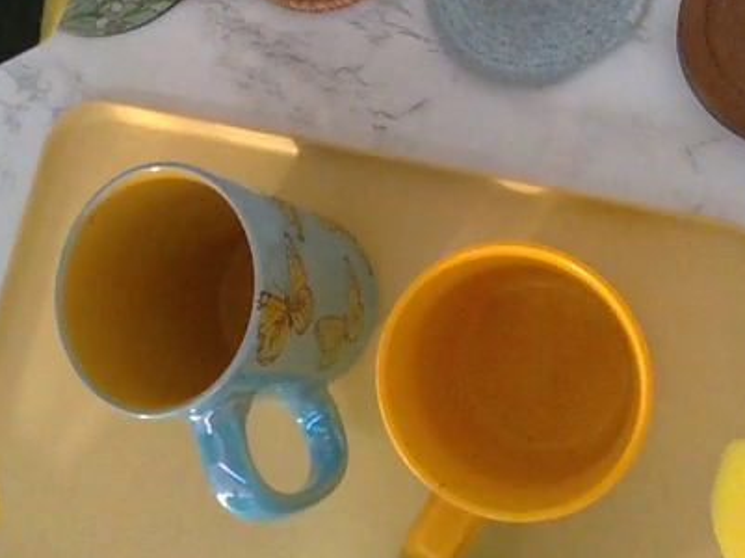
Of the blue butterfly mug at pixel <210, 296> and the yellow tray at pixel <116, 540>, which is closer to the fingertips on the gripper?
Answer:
blue butterfly mug
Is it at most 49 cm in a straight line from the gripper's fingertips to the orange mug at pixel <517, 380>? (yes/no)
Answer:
Yes.
